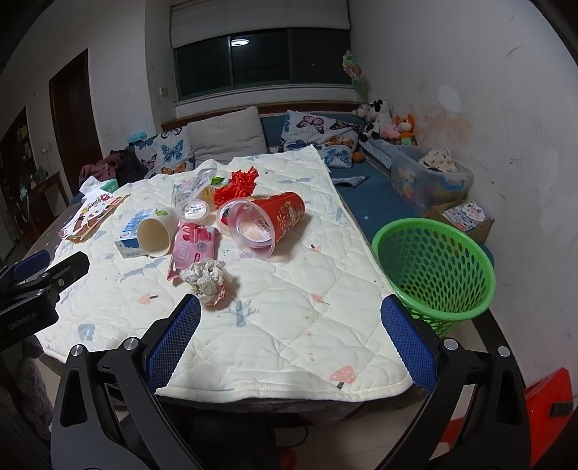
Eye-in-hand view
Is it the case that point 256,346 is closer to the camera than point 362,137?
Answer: Yep.
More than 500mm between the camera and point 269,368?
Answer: Nope.
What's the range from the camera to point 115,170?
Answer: Depth: 1440mm.
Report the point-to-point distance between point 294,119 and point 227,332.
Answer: It comes to 1679mm.
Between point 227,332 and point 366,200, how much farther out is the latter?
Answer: Just about 861mm.
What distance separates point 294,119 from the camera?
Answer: Depth: 1581mm.
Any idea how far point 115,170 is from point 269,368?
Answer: Somewhere around 2063mm.
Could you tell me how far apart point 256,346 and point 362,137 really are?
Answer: The distance is about 1753mm.
